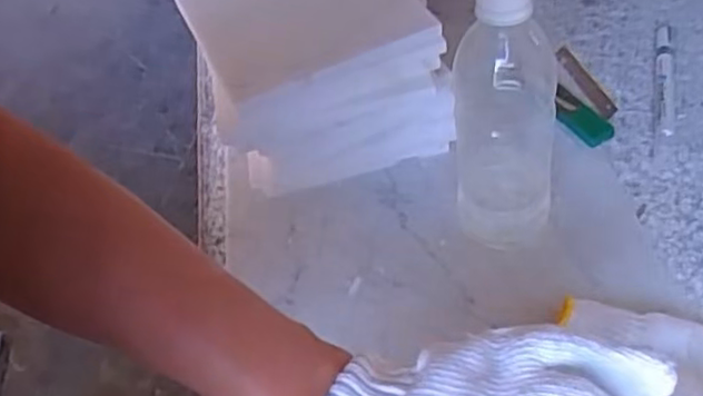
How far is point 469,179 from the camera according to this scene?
520 mm

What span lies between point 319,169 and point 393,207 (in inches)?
2.49

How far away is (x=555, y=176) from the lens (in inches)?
21.94

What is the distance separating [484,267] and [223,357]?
247 millimetres

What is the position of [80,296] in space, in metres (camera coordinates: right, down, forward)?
(-0.114, 0.041, 0.317)

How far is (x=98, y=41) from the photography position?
7.286ft

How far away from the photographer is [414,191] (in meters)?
0.56

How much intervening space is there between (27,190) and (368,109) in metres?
0.25

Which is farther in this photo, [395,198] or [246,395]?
[395,198]

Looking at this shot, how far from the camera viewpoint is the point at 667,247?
50.9 cm

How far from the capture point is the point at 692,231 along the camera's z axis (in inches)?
20.31

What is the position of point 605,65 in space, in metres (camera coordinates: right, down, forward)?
(0.232, -0.122, 0.647)

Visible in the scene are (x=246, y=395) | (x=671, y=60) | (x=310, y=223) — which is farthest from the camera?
(x=671, y=60)

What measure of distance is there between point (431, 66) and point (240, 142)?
0.14 meters

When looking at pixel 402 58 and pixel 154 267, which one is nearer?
pixel 154 267

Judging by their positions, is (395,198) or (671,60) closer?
(395,198)

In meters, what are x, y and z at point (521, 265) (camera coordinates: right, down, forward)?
(0.119, 0.047, 0.503)

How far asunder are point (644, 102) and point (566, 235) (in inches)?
6.75

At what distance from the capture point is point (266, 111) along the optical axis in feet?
1.58

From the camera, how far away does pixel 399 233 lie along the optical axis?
21.21 inches

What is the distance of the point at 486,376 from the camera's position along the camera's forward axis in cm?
28.5

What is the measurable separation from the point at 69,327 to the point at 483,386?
0.18m

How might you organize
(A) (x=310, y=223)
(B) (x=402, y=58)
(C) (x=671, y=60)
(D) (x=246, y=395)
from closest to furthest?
(D) (x=246, y=395), (B) (x=402, y=58), (A) (x=310, y=223), (C) (x=671, y=60)
